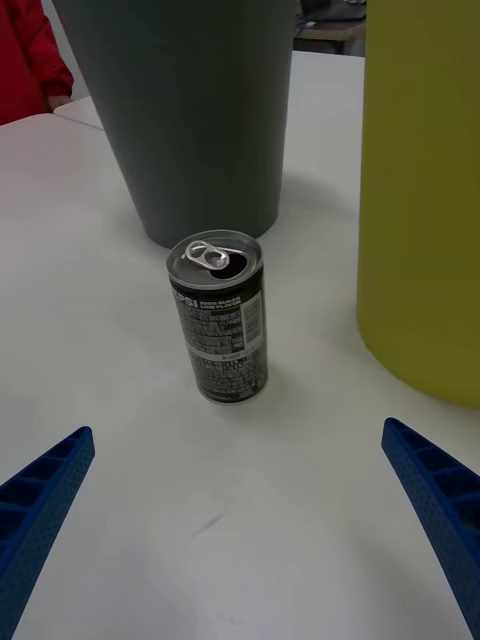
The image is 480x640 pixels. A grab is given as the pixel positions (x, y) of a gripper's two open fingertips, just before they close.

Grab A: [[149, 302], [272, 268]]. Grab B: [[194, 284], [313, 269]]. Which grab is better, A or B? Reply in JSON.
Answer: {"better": "A", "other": "finger_hits_object"}

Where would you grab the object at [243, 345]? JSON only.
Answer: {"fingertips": [[155, 307], [281, 290]]}

